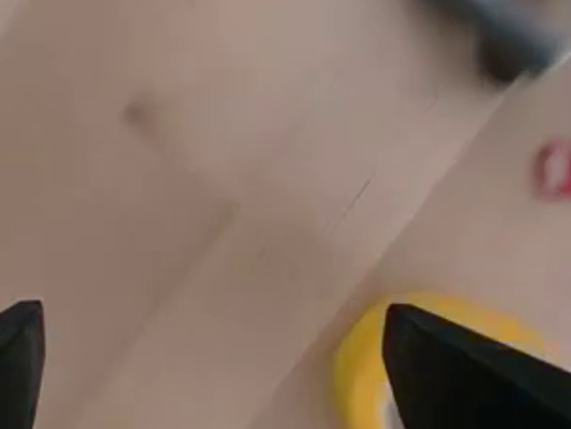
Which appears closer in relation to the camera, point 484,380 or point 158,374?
point 484,380

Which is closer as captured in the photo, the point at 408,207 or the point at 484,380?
the point at 484,380

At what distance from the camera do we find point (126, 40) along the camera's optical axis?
19.2 centimetres

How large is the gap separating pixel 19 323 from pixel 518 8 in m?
0.18

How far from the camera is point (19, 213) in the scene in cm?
18.9

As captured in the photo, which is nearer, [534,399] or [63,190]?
[534,399]

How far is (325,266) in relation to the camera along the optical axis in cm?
20.5

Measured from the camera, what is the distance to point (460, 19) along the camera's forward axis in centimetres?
20.7

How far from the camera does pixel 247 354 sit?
0.20 m

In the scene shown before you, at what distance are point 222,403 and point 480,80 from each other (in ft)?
0.43

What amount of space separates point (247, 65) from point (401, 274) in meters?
0.08

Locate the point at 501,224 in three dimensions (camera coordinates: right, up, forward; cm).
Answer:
(6.7, -0.4, 21.4)

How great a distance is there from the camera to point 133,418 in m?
0.20

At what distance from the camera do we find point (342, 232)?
20.5 cm

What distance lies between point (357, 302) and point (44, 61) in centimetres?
12.8

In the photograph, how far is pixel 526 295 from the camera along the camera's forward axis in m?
0.22

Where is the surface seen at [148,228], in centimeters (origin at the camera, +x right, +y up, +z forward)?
(-4.4, -0.5, 19.4)

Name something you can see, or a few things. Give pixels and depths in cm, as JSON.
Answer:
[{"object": "yellow tape", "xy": [363, 388], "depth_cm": 20.6}]
